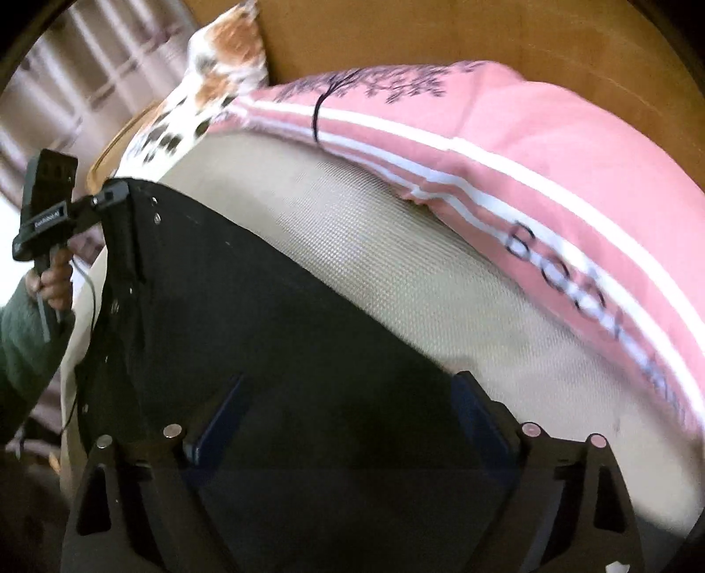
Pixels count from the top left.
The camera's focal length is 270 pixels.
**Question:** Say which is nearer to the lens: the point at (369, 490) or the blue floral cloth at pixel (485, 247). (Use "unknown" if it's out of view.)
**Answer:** unknown

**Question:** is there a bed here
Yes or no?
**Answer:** Yes

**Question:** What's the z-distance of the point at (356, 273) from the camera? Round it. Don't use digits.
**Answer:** Nineteen centimetres

